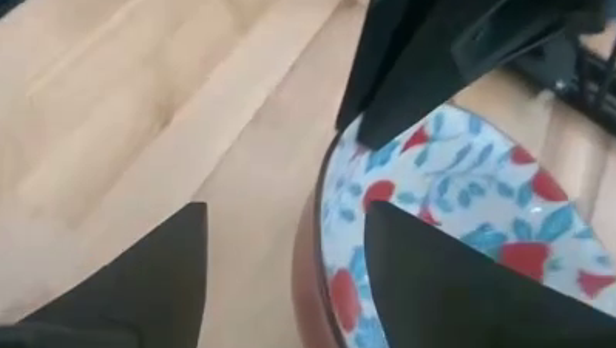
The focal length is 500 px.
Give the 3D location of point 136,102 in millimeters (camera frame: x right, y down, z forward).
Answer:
(-126, -52, 352)

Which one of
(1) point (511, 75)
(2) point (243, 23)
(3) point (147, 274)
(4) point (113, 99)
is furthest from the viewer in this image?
(1) point (511, 75)

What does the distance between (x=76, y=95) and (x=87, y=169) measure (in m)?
0.059

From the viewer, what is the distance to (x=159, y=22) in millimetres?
390

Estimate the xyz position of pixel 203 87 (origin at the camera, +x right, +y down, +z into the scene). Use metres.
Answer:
(-0.082, -0.067, 0.379)

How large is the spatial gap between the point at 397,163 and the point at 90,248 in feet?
0.688

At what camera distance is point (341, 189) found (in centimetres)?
15.1

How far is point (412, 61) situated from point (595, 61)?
492 millimetres

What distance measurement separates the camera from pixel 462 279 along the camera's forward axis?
0.075 meters

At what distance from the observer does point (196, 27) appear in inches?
15.81

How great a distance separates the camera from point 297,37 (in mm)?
437

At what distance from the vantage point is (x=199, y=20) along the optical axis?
15.97 inches

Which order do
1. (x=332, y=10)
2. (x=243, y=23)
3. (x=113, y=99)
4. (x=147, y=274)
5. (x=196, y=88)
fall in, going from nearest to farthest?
1. (x=147, y=274)
2. (x=113, y=99)
3. (x=196, y=88)
4. (x=243, y=23)
5. (x=332, y=10)

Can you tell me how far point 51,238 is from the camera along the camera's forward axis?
0.959 ft

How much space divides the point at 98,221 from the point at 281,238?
0.405 ft

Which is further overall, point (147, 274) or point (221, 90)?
point (221, 90)

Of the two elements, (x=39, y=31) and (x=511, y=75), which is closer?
(x=39, y=31)

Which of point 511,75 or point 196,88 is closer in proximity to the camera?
point 196,88

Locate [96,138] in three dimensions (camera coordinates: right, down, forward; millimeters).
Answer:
(-146, -24, 329)

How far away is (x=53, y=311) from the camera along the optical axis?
0.058 meters

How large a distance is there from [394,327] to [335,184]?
5.6 cm

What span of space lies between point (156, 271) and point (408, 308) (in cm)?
4.4

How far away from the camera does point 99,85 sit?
0.346 metres
